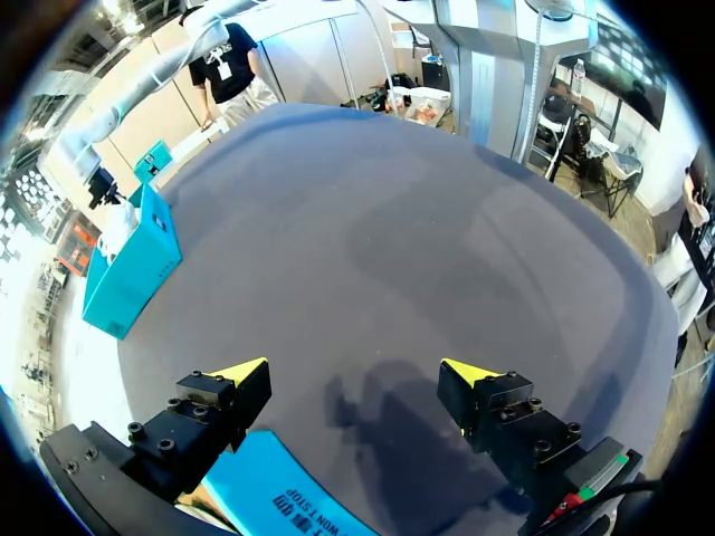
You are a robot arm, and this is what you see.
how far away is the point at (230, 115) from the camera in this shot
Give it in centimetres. 125.5 centimetres or so.
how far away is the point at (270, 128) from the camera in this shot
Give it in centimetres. 67.4 centimetres or so.
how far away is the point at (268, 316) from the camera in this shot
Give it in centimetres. 31.5 centimetres or so.
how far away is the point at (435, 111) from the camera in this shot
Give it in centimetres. 169.0 centimetres or so.
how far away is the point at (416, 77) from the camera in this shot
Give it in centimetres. 202.5 centimetres or so.
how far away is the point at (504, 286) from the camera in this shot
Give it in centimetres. 26.7 centimetres or so.
